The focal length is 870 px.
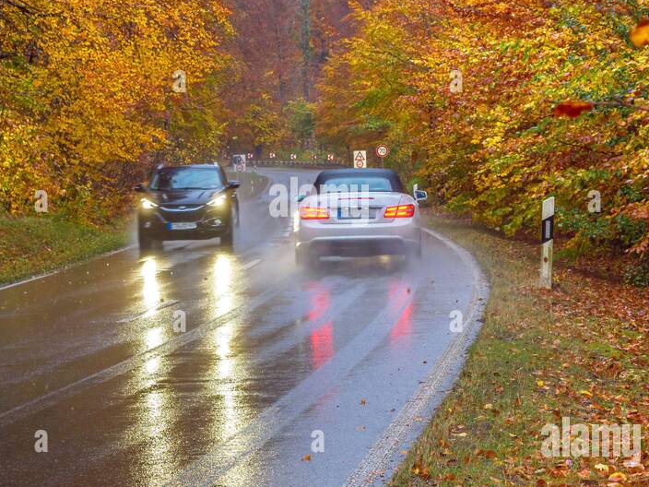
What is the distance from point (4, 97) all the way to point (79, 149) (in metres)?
2.21

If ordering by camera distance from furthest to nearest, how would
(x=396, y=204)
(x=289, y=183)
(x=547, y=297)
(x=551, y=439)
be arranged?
(x=289, y=183), (x=396, y=204), (x=547, y=297), (x=551, y=439)

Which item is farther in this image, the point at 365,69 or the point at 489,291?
the point at 365,69

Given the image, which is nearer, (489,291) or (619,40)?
(619,40)

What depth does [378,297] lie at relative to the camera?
1318 cm

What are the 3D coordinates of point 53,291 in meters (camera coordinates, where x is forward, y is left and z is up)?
(14.78, 4.60, -0.81)

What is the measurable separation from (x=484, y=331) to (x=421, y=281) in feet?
14.4

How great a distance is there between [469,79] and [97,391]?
8.83m

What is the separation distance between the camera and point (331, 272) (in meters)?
16.1

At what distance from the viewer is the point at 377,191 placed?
16196 mm

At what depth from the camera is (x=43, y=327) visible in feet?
37.4

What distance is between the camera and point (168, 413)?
7348 mm

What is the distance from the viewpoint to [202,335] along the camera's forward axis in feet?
35.2

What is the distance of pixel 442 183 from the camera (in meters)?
34.8

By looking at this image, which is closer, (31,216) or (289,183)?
(31,216)

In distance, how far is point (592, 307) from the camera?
41.5 ft

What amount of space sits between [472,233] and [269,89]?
183 feet

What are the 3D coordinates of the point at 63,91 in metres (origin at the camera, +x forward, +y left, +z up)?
(21.58, 6.46, 3.75)

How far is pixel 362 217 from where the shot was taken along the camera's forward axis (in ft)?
52.2

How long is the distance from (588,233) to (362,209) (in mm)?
4610

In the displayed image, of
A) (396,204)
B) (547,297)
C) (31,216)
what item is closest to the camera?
(547,297)

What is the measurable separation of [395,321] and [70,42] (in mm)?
13342

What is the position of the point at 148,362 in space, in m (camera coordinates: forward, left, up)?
(9.28, 1.87, -1.26)
